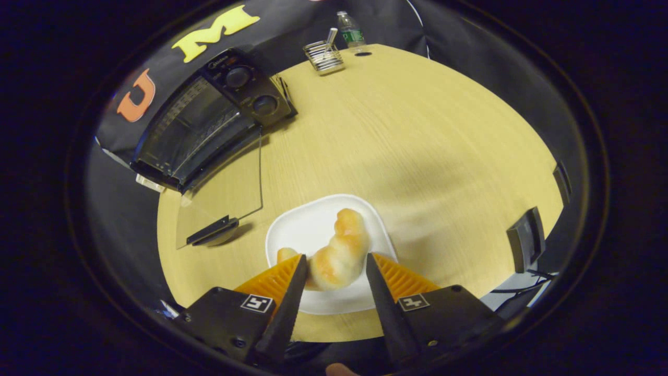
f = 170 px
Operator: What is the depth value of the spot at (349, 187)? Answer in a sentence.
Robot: Seen from the camera, the spot at (349, 187) lies at a depth of 18.1 cm.
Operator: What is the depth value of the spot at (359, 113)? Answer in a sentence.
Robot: Seen from the camera, the spot at (359, 113) lies at a depth of 21.9 cm.
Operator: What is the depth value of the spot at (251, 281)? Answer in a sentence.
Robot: Seen from the camera, the spot at (251, 281) lies at a depth of 8.8 cm.
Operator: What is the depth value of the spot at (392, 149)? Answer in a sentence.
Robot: Seen from the camera, the spot at (392, 149) lies at a depth of 18.2 cm.
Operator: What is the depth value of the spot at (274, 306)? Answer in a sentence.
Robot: Seen from the camera, the spot at (274, 306) lies at a depth of 6.5 cm.
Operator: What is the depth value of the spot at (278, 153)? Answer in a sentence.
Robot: Seen from the camera, the spot at (278, 153) lies at a depth of 23.7 cm.
